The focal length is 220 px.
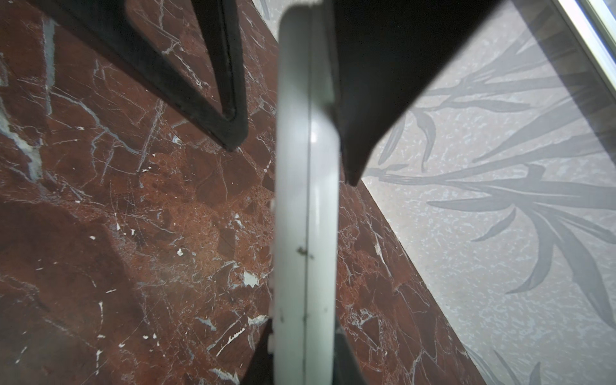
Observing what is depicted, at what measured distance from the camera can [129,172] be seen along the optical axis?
208 mm

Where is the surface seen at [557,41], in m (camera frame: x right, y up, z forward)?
(0.393, 0.217, 0.332)

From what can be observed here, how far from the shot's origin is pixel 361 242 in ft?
1.355

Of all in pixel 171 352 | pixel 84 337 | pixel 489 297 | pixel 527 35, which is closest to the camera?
pixel 84 337

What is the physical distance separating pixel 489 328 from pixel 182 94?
0.722 meters

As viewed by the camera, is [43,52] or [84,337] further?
[43,52]

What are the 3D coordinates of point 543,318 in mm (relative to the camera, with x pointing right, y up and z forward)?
(499, -239, 444)

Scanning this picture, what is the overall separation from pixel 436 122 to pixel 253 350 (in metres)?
0.488

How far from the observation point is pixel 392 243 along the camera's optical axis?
1.613ft

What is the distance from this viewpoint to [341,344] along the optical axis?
71 mm

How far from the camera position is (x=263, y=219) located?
28.8 cm

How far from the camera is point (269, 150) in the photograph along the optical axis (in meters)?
0.352

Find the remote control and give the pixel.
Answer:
[305, 200]

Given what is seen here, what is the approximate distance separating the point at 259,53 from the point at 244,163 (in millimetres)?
281

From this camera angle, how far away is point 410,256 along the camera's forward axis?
0.554 metres

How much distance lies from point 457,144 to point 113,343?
566mm

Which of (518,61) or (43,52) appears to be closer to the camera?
(43,52)

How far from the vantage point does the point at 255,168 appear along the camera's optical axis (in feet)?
1.034
